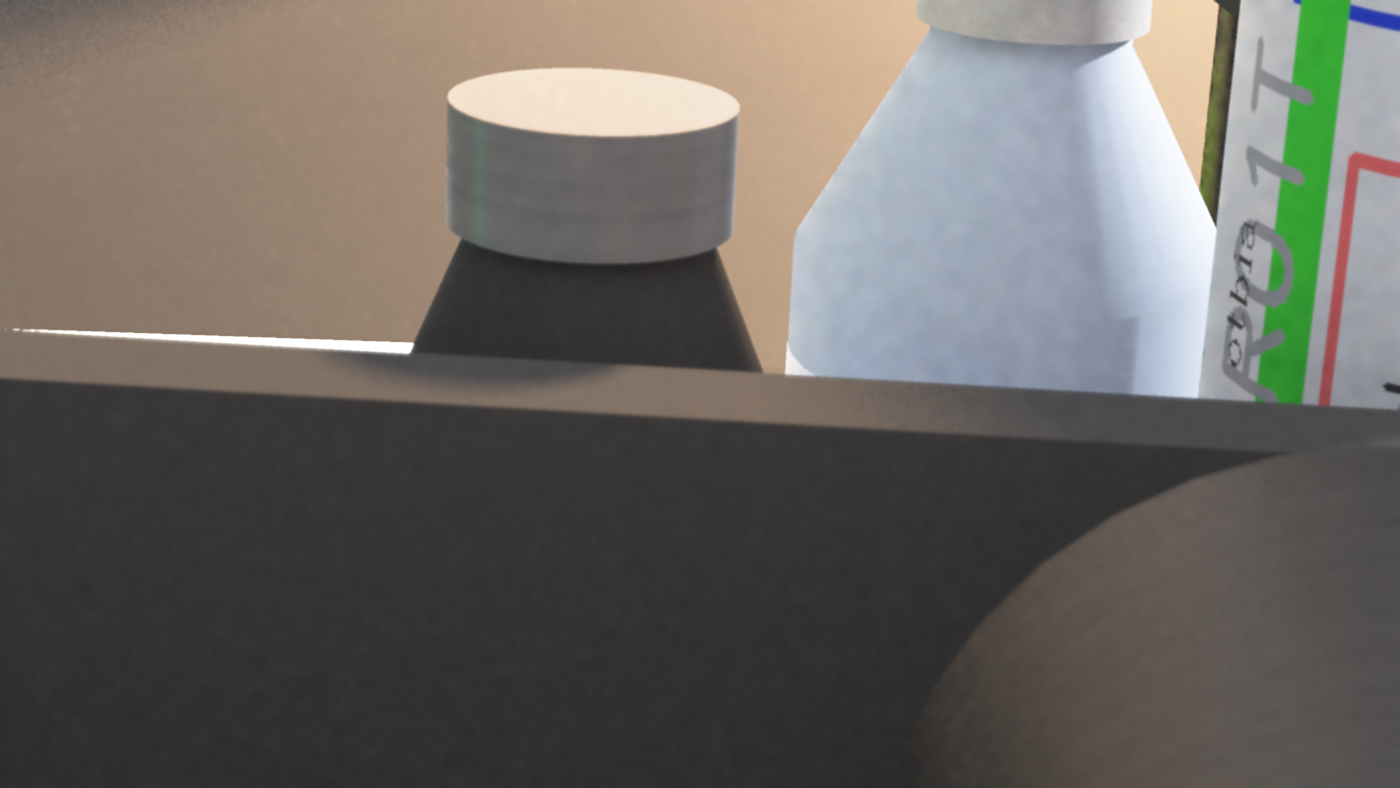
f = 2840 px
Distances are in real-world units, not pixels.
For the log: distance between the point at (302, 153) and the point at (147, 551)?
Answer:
56.2cm
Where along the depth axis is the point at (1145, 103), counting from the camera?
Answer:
36.0cm
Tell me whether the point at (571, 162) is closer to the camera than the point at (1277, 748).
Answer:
No
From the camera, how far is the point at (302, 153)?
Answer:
80.4cm
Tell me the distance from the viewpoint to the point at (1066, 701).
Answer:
18.5cm
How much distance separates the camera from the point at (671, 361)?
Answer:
28.6cm
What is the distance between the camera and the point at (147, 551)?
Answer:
25.2cm
